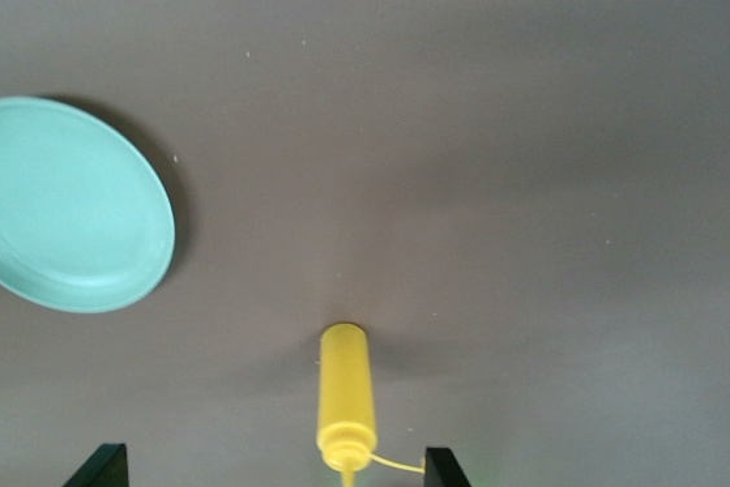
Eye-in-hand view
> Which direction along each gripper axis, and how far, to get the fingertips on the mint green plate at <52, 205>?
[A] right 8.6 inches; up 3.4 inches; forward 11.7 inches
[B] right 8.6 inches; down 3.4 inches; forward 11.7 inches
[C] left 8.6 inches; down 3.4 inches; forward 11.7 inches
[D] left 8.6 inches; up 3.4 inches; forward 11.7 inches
[D] left 8.6 inches; up 3.4 inches; forward 11.7 inches
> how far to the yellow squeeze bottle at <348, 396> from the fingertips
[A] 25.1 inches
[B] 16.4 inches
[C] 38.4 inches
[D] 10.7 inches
[D] 10.7 inches
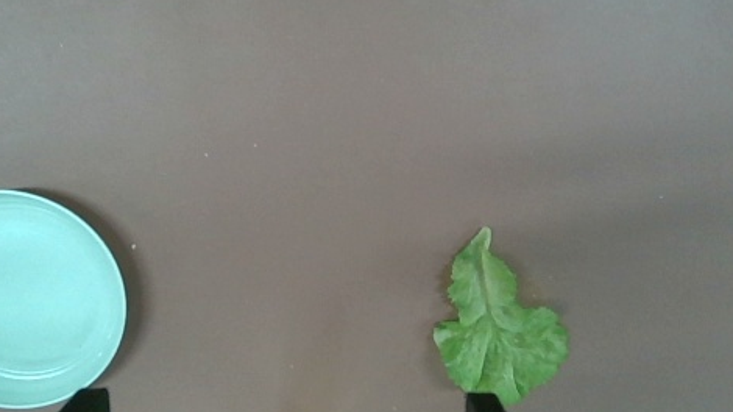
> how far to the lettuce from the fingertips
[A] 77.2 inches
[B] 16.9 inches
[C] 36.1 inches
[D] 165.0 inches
[B] 16.9 inches
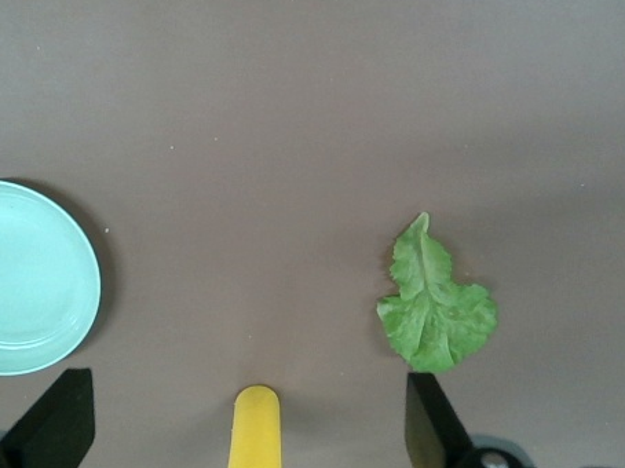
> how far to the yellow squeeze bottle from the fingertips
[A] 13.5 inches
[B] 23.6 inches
[A] 13.5 inches
